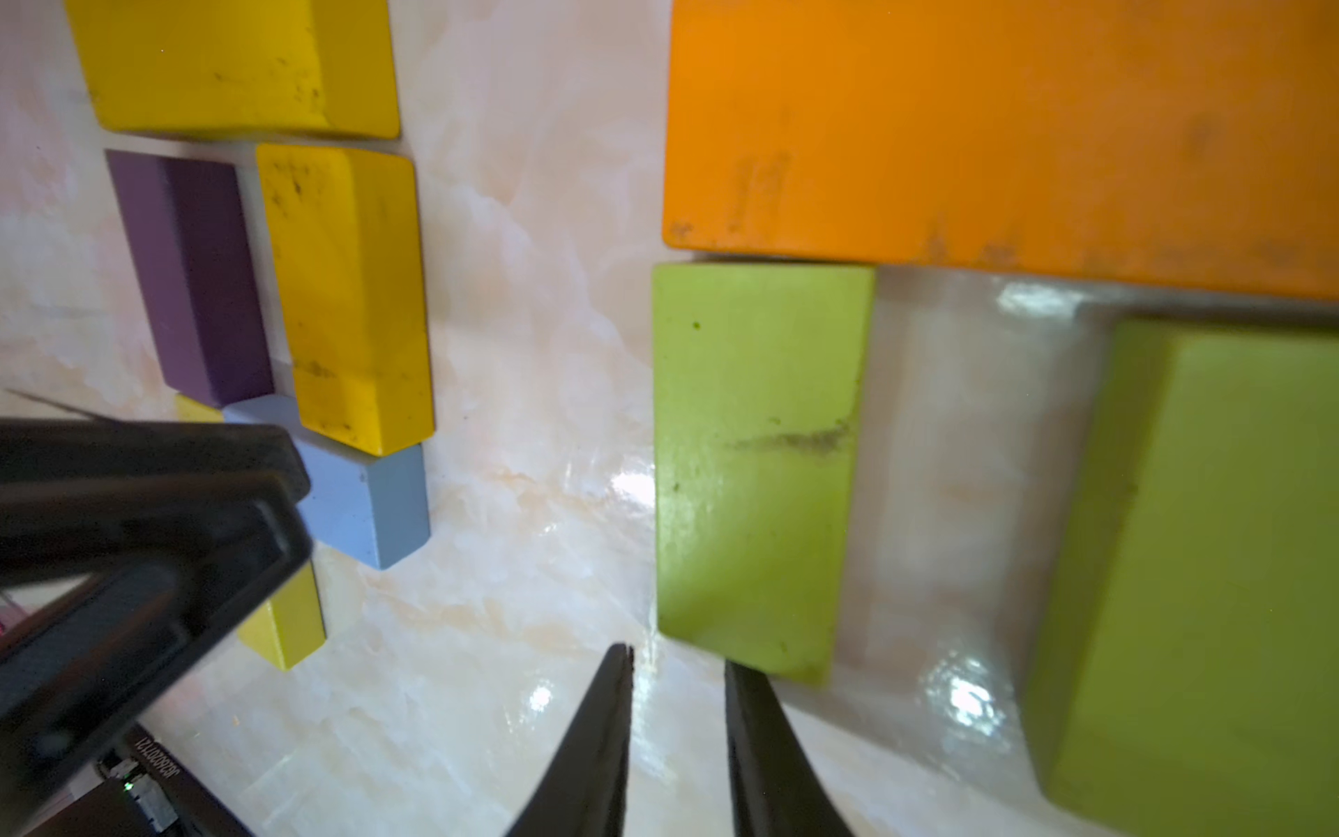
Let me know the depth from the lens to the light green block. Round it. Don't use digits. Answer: three inches
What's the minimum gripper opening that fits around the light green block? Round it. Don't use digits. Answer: one inch
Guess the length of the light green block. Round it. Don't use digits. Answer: two inches
